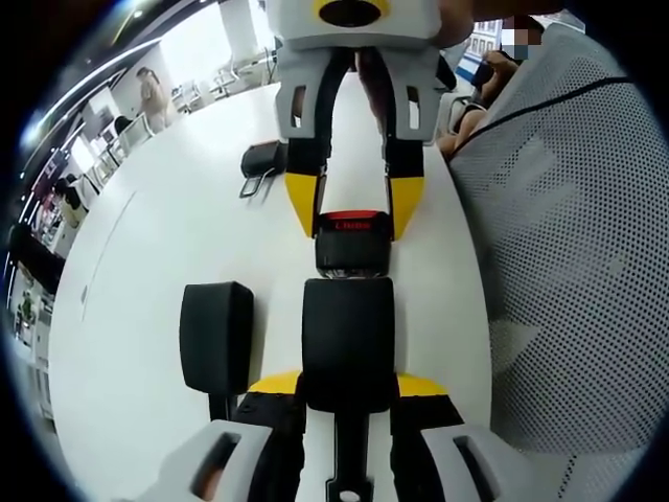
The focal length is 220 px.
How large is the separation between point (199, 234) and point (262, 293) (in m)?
0.106

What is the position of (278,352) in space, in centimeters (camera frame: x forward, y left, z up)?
(13.1, 4.3, -5.5)

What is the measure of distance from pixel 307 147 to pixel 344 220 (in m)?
0.054

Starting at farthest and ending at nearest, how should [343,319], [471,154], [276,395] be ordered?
[471,154], [343,319], [276,395]

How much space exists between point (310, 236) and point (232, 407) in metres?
0.130

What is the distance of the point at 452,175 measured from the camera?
0.686 ft

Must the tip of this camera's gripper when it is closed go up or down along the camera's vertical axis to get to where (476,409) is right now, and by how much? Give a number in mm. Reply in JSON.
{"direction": "down", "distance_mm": 33}

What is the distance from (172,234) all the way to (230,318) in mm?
160

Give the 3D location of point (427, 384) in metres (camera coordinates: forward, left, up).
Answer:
(0.086, -0.037, -0.053)

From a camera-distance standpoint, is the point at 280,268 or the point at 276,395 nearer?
the point at 276,395

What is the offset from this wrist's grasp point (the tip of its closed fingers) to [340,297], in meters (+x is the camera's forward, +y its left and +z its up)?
(-0.003, 0.006, 0.043)

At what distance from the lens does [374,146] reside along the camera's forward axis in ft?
0.739

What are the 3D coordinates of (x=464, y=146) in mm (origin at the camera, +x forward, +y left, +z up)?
(185, -127, 128)

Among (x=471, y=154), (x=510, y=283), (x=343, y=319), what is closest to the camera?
(x=343, y=319)

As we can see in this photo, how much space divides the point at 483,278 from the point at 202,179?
33.8 cm

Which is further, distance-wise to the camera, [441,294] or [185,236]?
[185,236]

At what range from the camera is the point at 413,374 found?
0.120m

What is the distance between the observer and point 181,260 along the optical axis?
0.173 m

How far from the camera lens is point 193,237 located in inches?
7.26

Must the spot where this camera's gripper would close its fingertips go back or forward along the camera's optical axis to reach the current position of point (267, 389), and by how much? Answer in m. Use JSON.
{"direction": "back", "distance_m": 0.033}

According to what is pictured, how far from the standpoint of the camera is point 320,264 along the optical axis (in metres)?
0.143

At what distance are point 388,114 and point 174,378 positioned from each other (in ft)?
0.794

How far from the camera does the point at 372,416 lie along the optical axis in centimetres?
10.9

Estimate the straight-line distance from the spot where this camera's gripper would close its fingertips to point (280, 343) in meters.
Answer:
0.050

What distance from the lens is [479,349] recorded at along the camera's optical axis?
121 mm

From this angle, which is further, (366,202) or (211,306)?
(366,202)

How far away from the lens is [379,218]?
14.4cm
